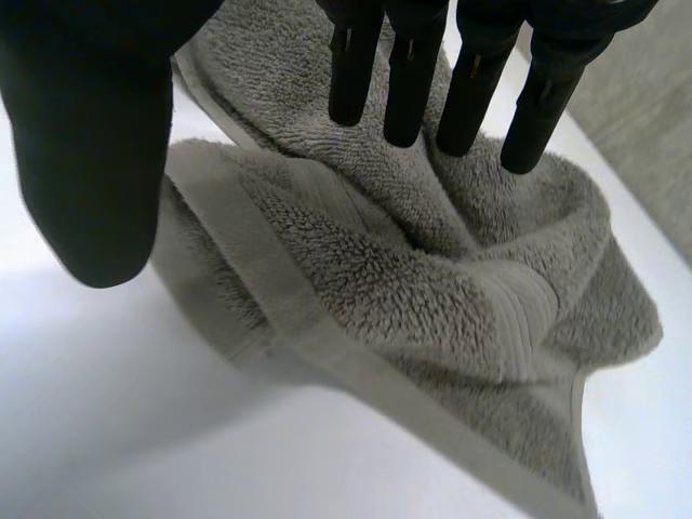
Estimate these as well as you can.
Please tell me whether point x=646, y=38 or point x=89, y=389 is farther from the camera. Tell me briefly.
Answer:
Of point x=646, y=38 and point x=89, y=389, the more remote from the camera is point x=646, y=38.
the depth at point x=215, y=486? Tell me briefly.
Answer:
Seen from the camera, point x=215, y=486 lies at a depth of 0.166 metres.
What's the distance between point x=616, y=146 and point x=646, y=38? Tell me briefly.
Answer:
Point x=616, y=146 and point x=646, y=38 sit about 0.148 metres from each other.
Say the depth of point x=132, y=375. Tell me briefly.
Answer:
From where the picture was taken, point x=132, y=375 is about 0.173 metres away.
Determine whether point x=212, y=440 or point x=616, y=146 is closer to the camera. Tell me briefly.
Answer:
Comparing point x=212, y=440 with point x=616, y=146, the nearer to the camera is point x=212, y=440.
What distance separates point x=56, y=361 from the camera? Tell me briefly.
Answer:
Point x=56, y=361 is at a depth of 0.165 metres.
